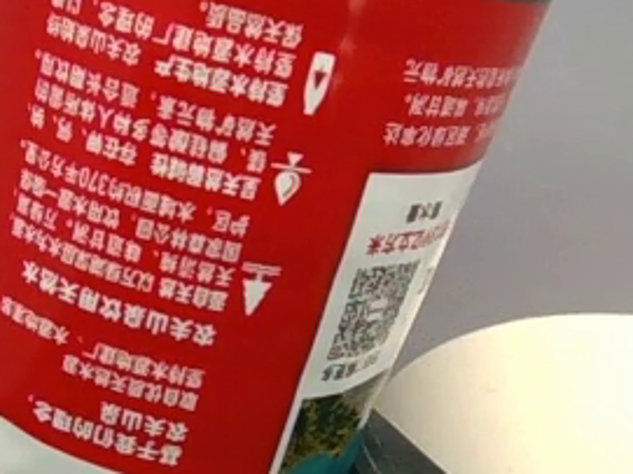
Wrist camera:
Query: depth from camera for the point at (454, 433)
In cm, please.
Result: The depth is 46.3 centimetres.
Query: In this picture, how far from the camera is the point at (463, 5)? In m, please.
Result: It's roughly 0.086 metres from the lens.
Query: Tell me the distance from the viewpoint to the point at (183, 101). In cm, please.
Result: 8.2 centimetres.
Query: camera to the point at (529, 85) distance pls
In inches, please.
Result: It's about 18.7 inches away.
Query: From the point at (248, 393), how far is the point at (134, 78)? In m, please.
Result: They're about 0.031 metres apart.
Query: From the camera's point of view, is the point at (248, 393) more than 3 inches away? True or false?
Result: True
